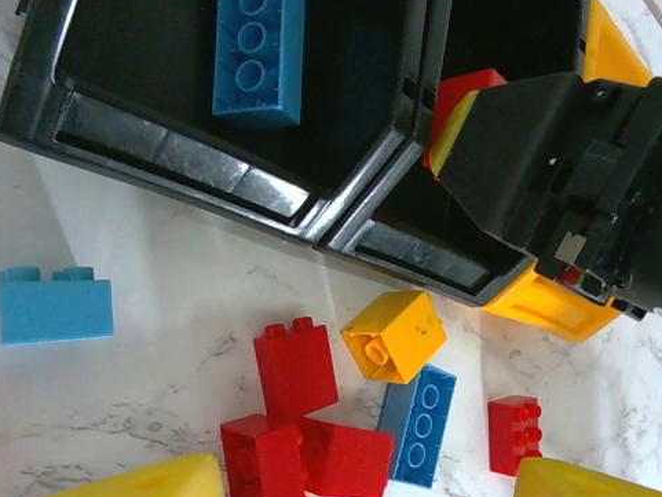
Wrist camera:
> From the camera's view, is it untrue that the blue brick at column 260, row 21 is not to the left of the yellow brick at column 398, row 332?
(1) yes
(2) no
1
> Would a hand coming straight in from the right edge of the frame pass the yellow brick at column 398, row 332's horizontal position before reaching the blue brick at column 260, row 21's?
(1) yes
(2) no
1
